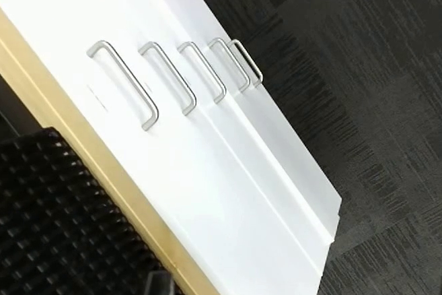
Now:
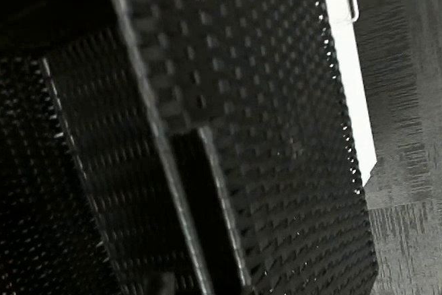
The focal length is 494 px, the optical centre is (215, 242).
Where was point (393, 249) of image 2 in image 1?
[398, 275]
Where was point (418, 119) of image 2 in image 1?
[364, 143]
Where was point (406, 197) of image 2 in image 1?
[387, 220]
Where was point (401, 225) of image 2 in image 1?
[395, 248]
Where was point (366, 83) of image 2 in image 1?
[299, 130]
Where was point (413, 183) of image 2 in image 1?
[388, 204]
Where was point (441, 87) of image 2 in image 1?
[372, 106]
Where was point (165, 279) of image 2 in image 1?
on the gripper
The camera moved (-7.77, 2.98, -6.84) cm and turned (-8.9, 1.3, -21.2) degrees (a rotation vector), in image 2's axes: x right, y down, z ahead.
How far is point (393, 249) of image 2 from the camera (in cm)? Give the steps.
Match in image 1: (398, 275)
Lens distortion: small
Without the rotation = (398, 275) rotated by (8.9, -1.3, 21.2) degrees = (374, 261)
Disparity in x = 374 - 393 = -19 px
Pixels from centre = 374 - 215 = 159 px
Depth = (focal length * move right - pixels from centre * move ahead) / disparity = (494 * (-7.77) - 159 * (-6.84)) / (-19) = (-3838.38 - (-1087.56)) / (-19) = -2750.82 / (-19) = 144.8 cm
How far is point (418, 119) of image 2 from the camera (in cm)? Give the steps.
Match in image 1: (364, 143)
Lens distortion: small
Without the rotation = (364, 143) rotated by (8.9, -1.3, 21.2) degrees = (398, 124)
Disparity in x = 398 - 418 = -20 px
Pixels from centre = 398 - 215 = 183 px
Depth = (focal length * move right - pixels from centre * move ahead) / disparity = (494 * (-7.77) - 183 * (-6.84)) / (-20) = (-3838.38 - (-1251.72)) / (-20) = -2586.66 / (-20) = 129.3 cm
